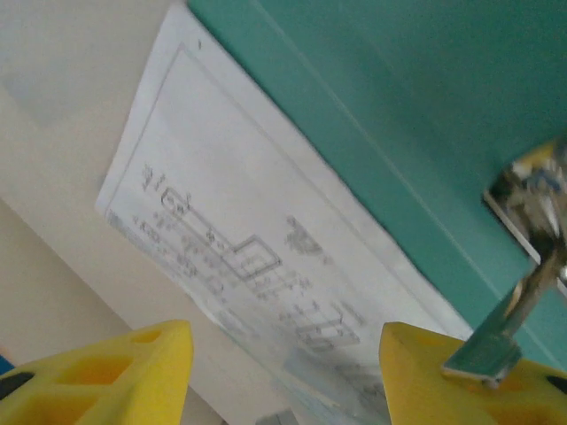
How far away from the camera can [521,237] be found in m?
0.105

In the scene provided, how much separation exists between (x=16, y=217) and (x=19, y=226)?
0.043 ft

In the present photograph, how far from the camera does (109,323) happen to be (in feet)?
1.800

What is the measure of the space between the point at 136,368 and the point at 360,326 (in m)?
0.143

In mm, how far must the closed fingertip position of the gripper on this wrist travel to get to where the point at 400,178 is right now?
64

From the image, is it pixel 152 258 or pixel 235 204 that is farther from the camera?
pixel 152 258

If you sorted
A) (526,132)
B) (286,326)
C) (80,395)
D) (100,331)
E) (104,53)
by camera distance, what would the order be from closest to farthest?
1. (80,395)
2. (526,132)
3. (104,53)
4. (286,326)
5. (100,331)

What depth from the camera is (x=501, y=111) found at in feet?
0.291

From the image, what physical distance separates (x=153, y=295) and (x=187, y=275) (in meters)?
0.108

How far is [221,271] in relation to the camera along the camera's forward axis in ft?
0.766

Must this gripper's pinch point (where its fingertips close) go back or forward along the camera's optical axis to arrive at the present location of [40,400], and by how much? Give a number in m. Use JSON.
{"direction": "back", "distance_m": 0.036}

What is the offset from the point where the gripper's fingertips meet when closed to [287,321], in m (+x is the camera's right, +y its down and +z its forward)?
(0.002, 0.038, 0.135)

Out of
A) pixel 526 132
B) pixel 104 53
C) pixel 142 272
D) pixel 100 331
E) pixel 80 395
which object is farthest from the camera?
pixel 100 331

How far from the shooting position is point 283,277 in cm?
19.6

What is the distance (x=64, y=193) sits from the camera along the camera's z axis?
1.014 feet

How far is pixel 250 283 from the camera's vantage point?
0.223 metres

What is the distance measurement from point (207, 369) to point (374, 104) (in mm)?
415

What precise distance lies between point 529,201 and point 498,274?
34mm

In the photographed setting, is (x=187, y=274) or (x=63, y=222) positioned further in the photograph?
(x=63, y=222)

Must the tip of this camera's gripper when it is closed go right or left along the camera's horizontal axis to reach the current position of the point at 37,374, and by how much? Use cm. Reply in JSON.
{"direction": "left", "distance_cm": 4.7}

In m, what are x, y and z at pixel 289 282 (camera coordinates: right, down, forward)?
(0.004, 0.040, 0.197)

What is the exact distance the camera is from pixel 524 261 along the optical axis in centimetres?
11.2

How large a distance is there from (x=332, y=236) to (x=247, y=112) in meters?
0.064

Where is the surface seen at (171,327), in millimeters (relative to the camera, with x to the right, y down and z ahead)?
(-27, 28, 84)

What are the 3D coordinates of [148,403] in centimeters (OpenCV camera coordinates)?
(-2.6, 3.7, 6.7)

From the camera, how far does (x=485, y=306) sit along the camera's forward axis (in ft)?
0.432

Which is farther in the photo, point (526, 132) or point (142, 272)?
point (142, 272)
